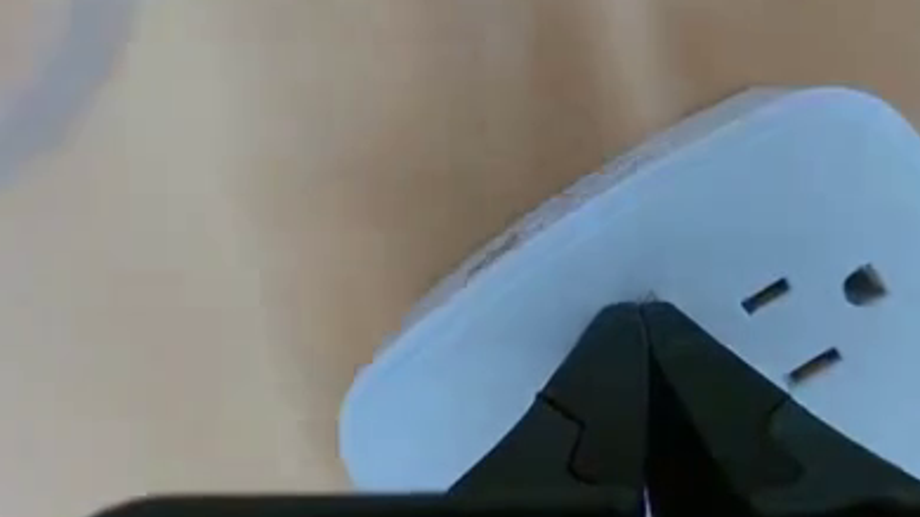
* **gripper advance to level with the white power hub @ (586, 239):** 0.2 in.
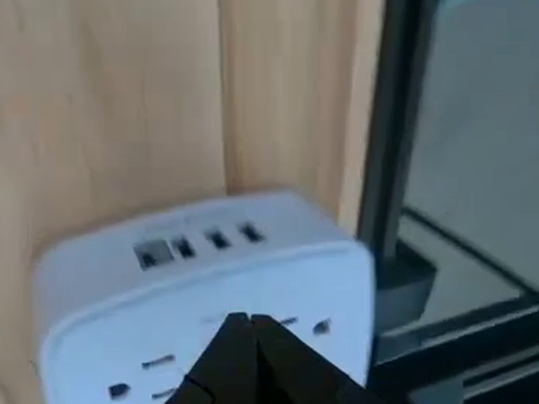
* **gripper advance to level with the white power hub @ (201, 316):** 1.9 in.
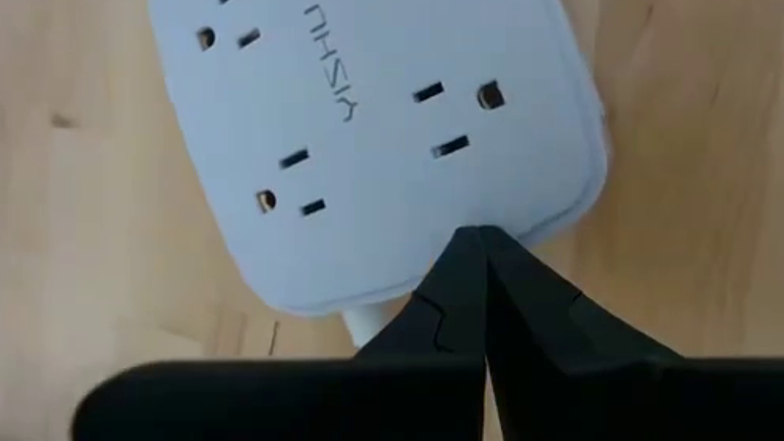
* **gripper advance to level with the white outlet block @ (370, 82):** 0.9 in.
